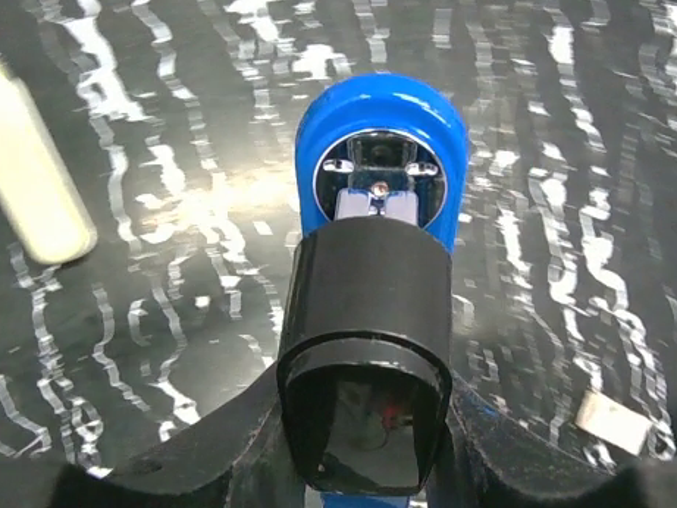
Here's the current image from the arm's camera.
Now find how far point x=276, y=13 is from point x=357, y=450. (Unit: mm) Tell me briefly. -> Best guess: 337 mm.
I'm trying to figure out how much farther back point x=667, y=247 is than point x=388, y=6. Any idea? (Unit: mm) Tell me briefly. -> Something like 64 mm.
For this photo, is point x=276, y=13 or point x=367, y=366 closer to the camera? Tell me briefly. -> Point x=367, y=366, I think.
Any idea how far point x=613, y=319 is from point x=190, y=417? (Unit: mm) Tell me briefly. -> About 330 mm, straight-line.
depth check: point x=357, y=450 vs point x=190, y=417, which is farther
Answer in a sentence. -> It would be point x=190, y=417.
If I'm looking through this camera, how far away is point x=613, y=319? (Unit: mm) Tell me briefly. -> Looks like 448 mm.
If I drew a straight line from point x=388, y=6 to point x=667, y=247, how long would it be? (Unit: mm) Tell me briefly. -> Straight line: 297 mm.
